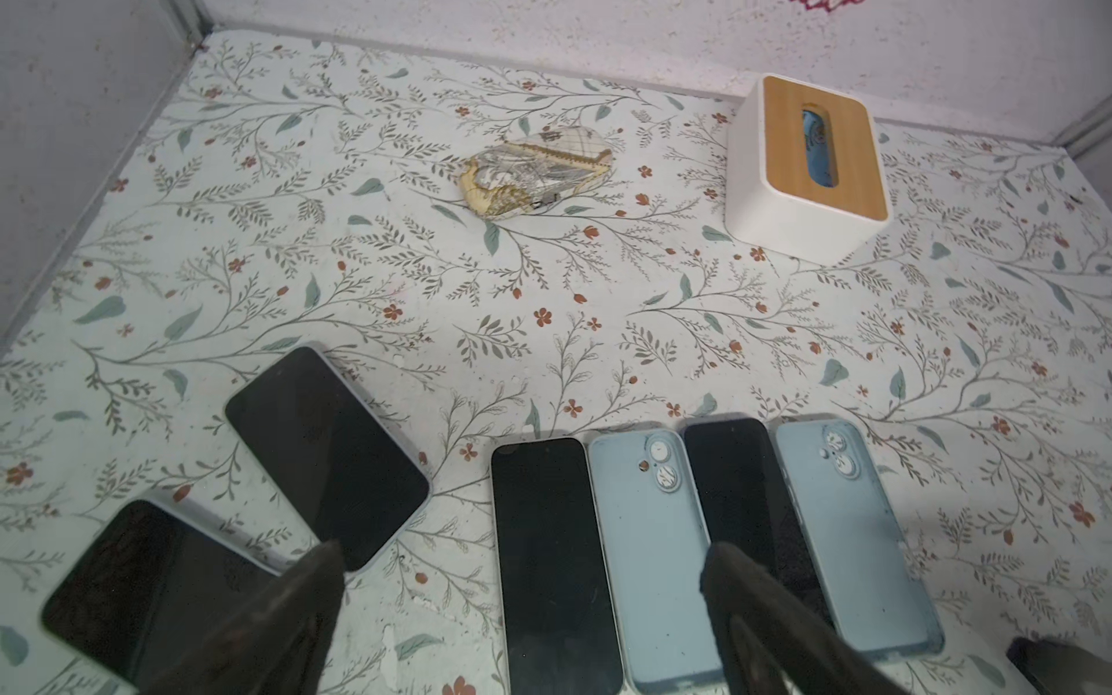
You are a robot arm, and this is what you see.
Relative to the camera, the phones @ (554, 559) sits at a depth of 257 mm.
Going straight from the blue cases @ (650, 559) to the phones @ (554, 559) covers 69 mm.
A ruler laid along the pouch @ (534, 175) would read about 156 mm.
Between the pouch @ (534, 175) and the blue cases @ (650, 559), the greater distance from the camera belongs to the pouch.
